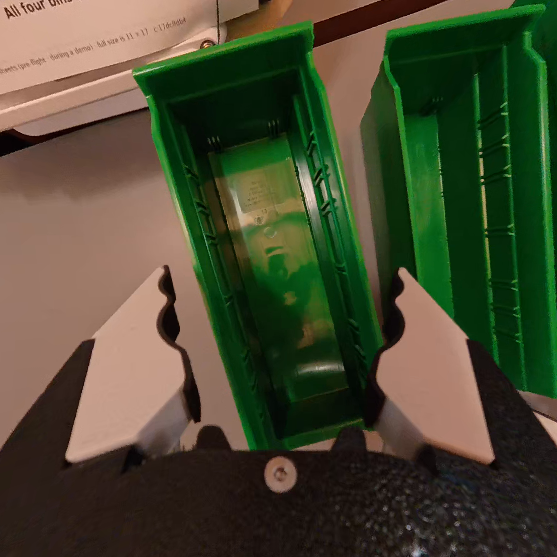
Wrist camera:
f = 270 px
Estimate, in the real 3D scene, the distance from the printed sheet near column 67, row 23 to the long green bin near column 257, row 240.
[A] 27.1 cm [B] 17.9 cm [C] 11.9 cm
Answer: [B] 17.9 cm
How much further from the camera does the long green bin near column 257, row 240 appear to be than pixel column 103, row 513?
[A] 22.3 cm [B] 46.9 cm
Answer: [A] 22.3 cm
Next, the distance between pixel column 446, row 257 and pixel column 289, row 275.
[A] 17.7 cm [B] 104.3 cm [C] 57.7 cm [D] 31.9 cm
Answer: [A] 17.7 cm
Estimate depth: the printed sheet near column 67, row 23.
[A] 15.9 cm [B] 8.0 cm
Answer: [A] 15.9 cm
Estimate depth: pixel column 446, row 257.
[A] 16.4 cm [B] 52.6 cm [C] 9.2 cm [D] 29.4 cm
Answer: [D] 29.4 cm
